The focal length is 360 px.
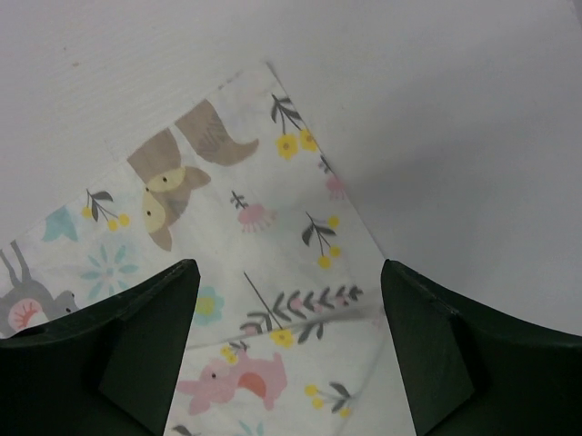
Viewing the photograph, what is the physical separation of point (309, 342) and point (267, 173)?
110mm

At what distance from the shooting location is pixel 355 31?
20.1 centimetres

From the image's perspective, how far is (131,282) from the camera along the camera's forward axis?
0.770ft

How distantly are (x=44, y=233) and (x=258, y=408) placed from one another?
18.4cm

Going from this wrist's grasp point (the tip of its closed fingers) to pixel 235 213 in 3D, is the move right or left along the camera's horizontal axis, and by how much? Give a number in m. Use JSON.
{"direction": "left", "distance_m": 0.032}

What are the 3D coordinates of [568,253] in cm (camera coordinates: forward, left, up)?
(20.6, -16.3, -2.2)

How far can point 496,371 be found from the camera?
0.210 feet

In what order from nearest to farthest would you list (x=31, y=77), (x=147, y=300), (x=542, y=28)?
(x=147, y=300)
(x=542, y=28)
(x=31, y=77)

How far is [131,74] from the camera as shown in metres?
0.216

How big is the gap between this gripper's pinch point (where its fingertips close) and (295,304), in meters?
0.084

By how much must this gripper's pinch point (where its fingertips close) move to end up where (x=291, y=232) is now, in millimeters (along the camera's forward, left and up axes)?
(71, -2, 11)

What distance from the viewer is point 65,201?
23.1 centimetres

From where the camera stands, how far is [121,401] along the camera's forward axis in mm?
84

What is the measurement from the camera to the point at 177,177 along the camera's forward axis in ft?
0.729

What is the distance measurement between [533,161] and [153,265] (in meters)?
0.237

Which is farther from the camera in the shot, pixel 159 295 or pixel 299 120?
pixel 299 120

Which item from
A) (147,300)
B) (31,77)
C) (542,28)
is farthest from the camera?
(31,77)

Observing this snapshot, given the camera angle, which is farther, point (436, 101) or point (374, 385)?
point (374, 385)

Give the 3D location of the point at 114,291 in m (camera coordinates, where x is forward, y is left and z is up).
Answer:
(0.237, 0.116, -0.050)

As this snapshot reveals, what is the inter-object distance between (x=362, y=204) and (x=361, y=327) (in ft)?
0.252

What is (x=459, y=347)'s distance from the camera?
0.257 ft

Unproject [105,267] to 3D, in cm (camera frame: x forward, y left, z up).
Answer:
(23.5, 12.1, -3.4)

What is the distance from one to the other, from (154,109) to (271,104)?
0.237ft

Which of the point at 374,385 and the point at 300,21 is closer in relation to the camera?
the point at 300,21

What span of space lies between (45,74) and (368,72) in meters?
0.198

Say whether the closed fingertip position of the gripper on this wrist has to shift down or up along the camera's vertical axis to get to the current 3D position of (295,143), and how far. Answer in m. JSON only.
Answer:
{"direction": "up", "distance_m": 0.064}

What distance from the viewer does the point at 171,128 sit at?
0.218m
